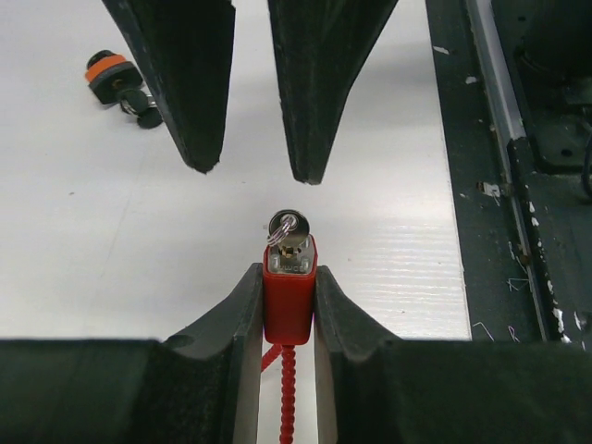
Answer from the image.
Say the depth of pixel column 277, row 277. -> 117 millimeters
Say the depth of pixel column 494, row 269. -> 227 millimeters
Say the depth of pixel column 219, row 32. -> 109 millimeters
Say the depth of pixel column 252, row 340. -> 97 millimeters
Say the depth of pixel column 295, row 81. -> 79 millimeters
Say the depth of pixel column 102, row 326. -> 231 millimeters
